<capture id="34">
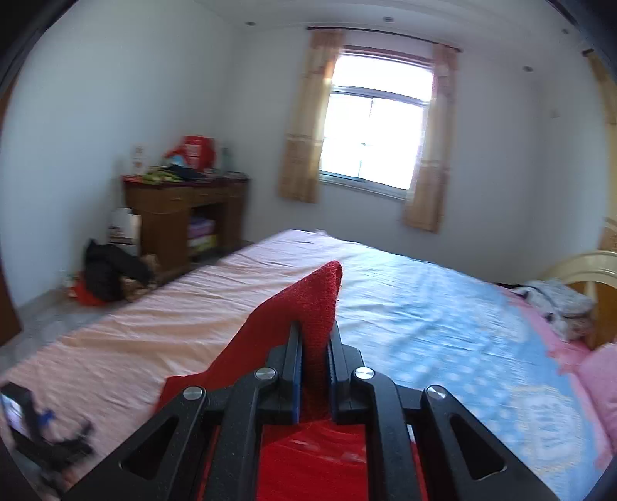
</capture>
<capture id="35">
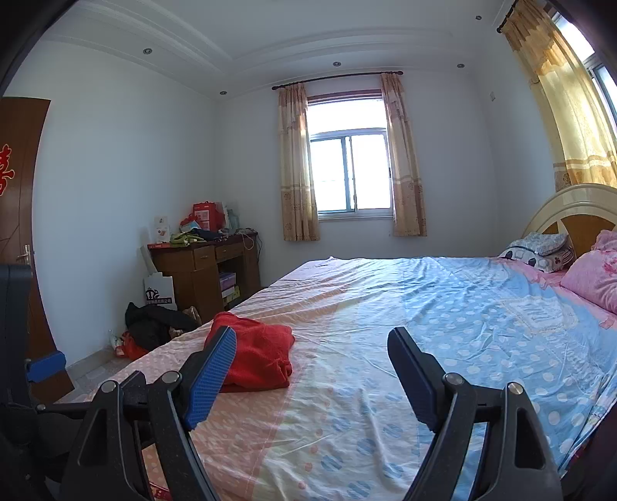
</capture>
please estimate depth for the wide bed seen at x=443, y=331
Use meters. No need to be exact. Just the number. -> 0.5
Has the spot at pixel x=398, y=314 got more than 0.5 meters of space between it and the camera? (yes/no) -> yes
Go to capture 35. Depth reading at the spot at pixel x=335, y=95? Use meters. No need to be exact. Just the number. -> 2.2
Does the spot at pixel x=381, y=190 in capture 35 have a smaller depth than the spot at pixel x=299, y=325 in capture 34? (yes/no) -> no
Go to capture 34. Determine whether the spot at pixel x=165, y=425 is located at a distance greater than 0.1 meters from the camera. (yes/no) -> no
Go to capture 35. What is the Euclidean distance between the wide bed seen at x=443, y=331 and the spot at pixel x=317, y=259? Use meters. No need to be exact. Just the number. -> 2.1
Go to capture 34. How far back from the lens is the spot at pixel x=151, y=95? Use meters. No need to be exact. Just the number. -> 1.2
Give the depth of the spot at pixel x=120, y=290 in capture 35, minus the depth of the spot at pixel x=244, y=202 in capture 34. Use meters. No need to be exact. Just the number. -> -0.8
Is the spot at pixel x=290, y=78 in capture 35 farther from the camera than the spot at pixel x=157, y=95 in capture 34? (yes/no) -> yes
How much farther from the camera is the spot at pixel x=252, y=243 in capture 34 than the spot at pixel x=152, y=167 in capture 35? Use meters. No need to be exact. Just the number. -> 0.7
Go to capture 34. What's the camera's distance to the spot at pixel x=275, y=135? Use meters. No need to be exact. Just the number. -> 2.0
